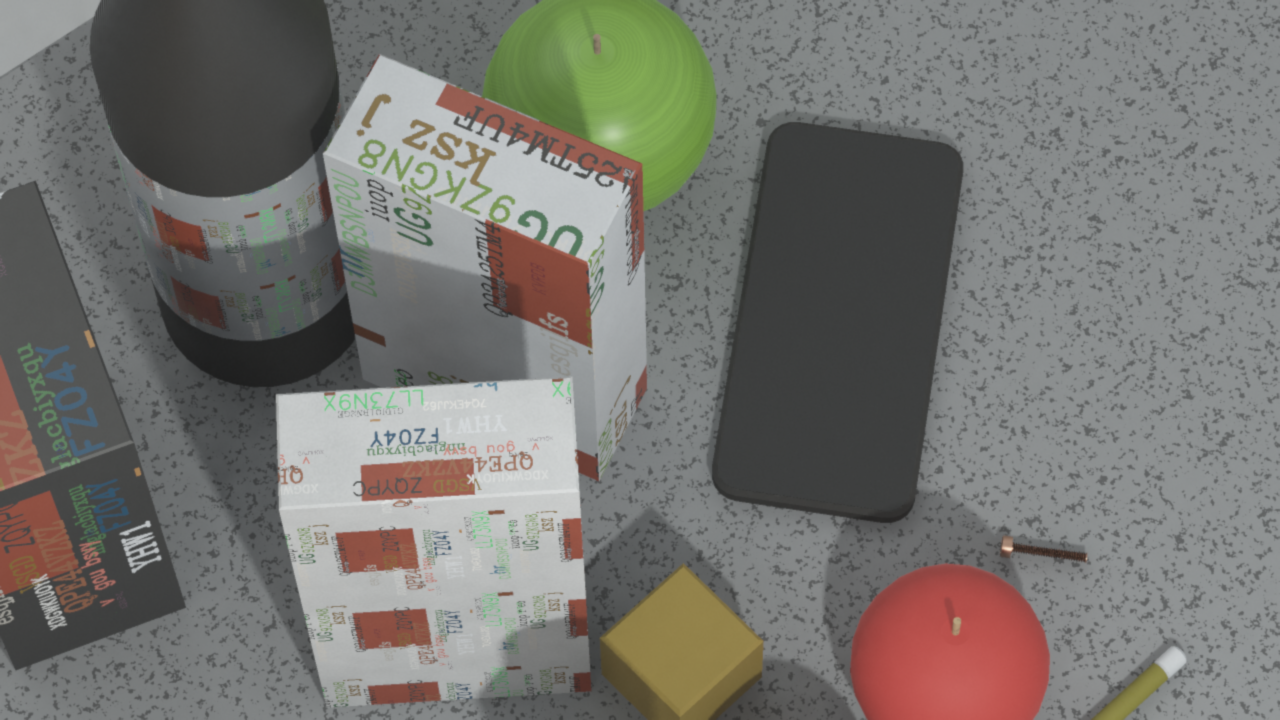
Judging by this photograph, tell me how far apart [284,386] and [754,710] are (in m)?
0.204

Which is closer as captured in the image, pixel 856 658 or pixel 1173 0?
pixel 856 658

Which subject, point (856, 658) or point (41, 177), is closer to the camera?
point (856, 658)

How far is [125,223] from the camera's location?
1456 mm

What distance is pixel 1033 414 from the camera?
1.422 metres

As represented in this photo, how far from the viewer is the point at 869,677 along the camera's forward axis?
1.335 m

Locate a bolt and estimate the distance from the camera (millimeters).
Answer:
(1038,551), 1396 millimeters

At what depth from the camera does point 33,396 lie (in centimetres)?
126.8

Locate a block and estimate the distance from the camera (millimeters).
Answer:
(681, 652), 1346 millimeters

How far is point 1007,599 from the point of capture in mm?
1336

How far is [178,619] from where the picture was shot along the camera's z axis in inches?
54.88

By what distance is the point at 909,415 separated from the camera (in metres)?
1.414

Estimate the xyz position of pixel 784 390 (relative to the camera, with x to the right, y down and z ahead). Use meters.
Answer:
(0.051, 0.011, 1.418)

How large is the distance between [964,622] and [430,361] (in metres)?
0.206

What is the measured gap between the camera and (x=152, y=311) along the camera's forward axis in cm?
144.2

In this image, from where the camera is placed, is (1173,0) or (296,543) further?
(1173,0)

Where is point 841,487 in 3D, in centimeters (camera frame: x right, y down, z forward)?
(7.0, 4.4, 140.3)

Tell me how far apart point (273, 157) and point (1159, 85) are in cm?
36.4

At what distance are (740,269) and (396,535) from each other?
24.9cm
